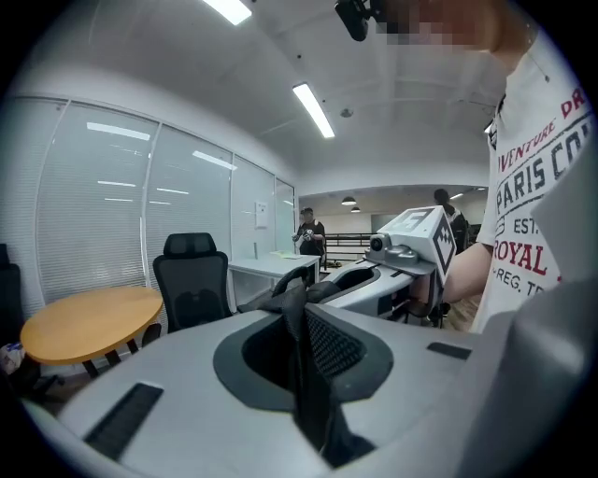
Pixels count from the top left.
<question>Give me the depth of point (216, 126). Tell me briefly.</question>
<answer>About 1.50 metres.</answer>
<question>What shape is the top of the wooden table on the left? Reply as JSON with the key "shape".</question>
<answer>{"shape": "round"}</answer>
<question>What's the distance from my viewpoint to the chair at (191, 285)? Tell me briefly.</question>
<answer>Somewhere near 0.78 metres.</answer>
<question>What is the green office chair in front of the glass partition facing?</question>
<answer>The office chair in front of the glass partition is black, not green.</answer>
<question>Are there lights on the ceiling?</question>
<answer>Yes, there are.</answer>
<question>What's the distance to point (297, 200) from the camera position? Tell me briefly.</question>
<answer>Roughly 3.62 metres.</answer>
